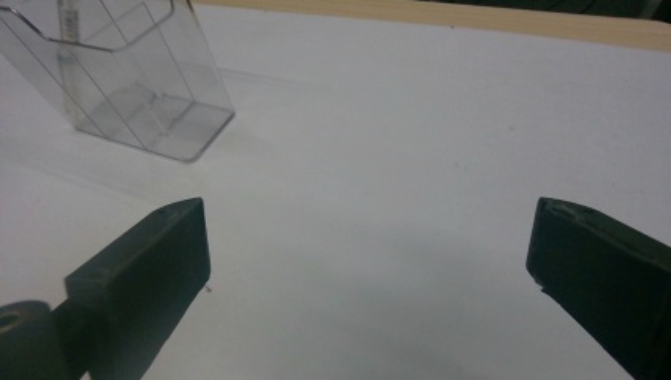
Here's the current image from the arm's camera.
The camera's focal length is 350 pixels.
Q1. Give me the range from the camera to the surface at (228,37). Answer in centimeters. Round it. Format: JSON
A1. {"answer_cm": 34}

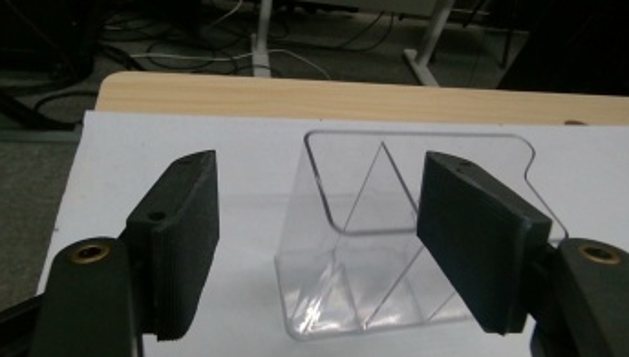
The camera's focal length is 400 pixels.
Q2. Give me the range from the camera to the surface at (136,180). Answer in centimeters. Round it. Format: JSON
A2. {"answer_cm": 28}

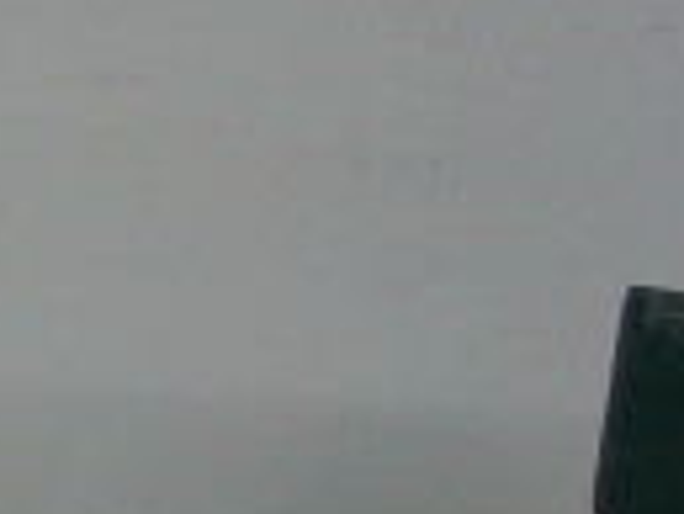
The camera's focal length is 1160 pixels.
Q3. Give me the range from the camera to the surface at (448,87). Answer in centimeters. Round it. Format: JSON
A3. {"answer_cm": 21}

